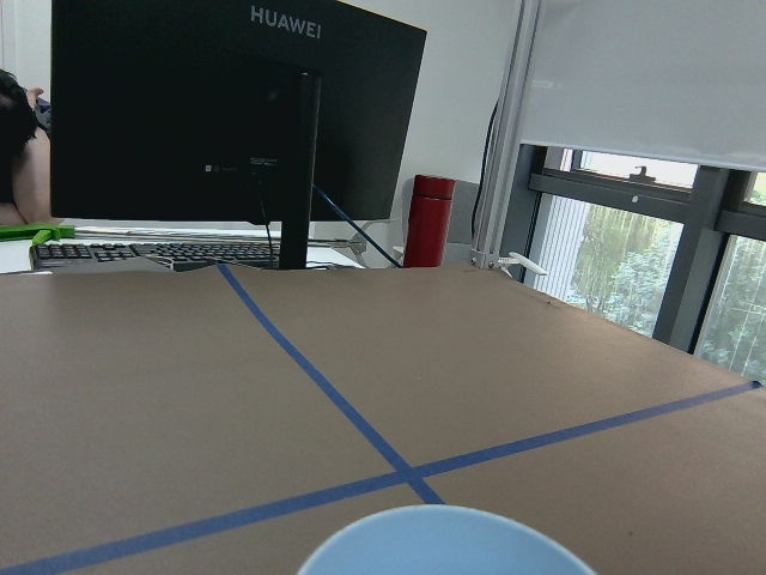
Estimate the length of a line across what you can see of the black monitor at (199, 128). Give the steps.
Real size ~ 50.9 cm
Edge pixels: (53, 128), (406, 128)
Size in the image = 406 - 53 = 353 px
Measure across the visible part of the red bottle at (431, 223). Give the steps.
Real size ~ 6.2 cm
Edge pixels: (408, 219), (448, 226)
Size in the image = sqrt((448 - 408)**2 + (226 - 219)**2) = 41 px
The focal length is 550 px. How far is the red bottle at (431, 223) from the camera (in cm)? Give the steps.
Distance from the camera = focal length * real size / size in the image = 550 * 6.2 / 41 = 83.2 cm
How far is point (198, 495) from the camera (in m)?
0.268
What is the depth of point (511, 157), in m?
0.761
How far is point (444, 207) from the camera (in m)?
0.827
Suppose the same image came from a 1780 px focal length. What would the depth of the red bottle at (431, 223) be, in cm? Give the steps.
Distance from the camera = focal length * real size / size in the image = 1780 * 6.2 / 41 = 269.2 cm
